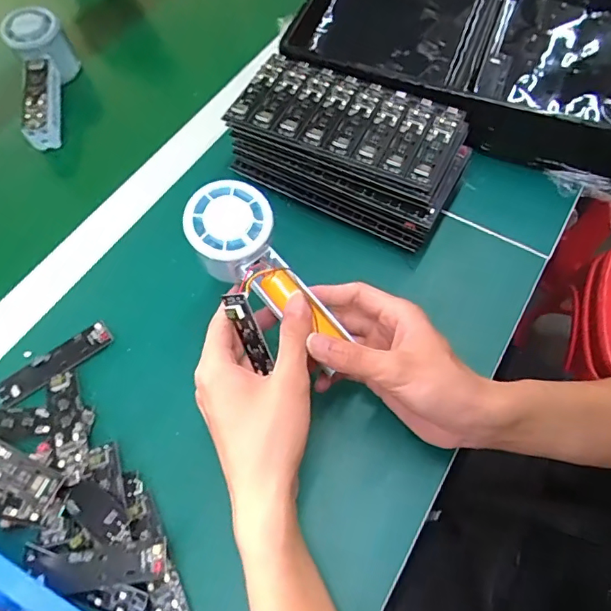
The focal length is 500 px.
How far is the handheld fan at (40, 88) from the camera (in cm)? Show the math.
Endpoints: (28, 6), (60, 147)
Real size: about 15.5 cm
Size in pixels = sqrt((60 - 28)^2 + (147 - 6)^2) = 145 px
Distance from the camera = focal length * real size / size in pixels = 500 * 15.5 / 145 = 53.4 cm
